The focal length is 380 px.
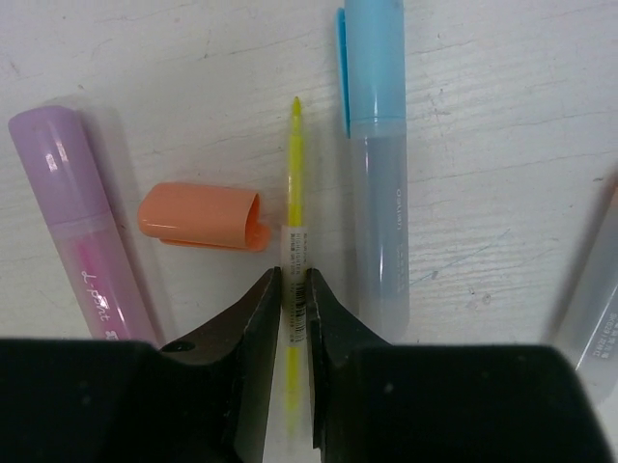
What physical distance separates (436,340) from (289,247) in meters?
0.071

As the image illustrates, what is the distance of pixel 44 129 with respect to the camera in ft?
0.427

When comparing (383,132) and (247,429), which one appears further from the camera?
(383,132)

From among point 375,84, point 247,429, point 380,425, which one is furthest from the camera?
point 375,84

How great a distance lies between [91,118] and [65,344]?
0.449 feet

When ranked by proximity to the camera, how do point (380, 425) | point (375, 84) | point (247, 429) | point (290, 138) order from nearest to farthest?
1. point (380, 425)
2. point (247, 429)
3. point (375, 84)
4. point (290, 138)

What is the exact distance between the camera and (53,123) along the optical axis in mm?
130

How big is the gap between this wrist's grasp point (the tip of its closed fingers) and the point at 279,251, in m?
0.012

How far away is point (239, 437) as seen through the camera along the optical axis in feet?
0.234

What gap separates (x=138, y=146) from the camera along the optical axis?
0.145 metres

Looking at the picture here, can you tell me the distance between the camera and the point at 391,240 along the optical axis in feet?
0.417

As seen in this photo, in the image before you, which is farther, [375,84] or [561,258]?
[561,258]

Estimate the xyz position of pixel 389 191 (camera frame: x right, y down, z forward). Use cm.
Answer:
(2.6, -1.5, 12.3)

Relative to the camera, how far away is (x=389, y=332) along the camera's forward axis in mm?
141

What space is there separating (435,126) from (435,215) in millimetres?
32

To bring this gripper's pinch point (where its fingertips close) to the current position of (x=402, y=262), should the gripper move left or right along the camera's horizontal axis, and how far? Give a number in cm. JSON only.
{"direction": "right", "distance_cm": 3.9}

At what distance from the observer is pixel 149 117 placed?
0.467ft

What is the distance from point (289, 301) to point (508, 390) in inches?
4.56

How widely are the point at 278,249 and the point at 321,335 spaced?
68 mm

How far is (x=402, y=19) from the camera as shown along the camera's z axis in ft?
0.385

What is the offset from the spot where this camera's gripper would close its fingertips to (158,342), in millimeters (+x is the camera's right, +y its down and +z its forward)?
(-58, 29, 12)

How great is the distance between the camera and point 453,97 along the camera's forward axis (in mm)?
132

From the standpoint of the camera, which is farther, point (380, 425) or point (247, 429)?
point (247, 429)

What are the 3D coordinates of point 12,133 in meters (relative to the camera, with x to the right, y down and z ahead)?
(-0.105, -0.036, 0.132)

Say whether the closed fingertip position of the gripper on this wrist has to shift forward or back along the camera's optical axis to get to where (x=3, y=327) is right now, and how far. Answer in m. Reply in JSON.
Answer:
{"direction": "forward", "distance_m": 0.019}

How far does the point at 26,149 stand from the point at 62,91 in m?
0.028

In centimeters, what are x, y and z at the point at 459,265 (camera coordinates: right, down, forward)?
(5.7, 1.1, 14.5)
